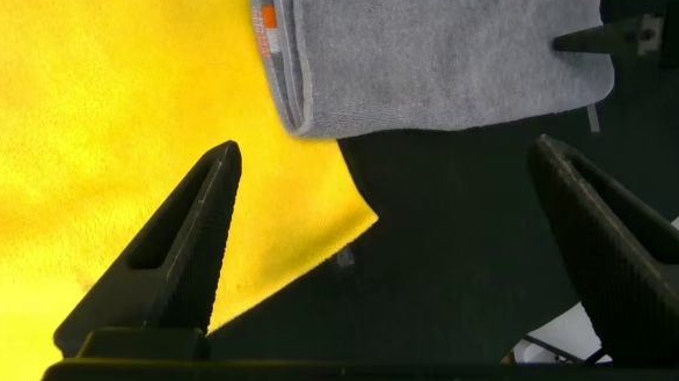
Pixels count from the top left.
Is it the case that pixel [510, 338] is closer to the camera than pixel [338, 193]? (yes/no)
No.
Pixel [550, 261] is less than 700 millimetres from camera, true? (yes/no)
Yes.
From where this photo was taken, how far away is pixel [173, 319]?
78 millimetres.
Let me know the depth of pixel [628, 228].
91 millimetres.
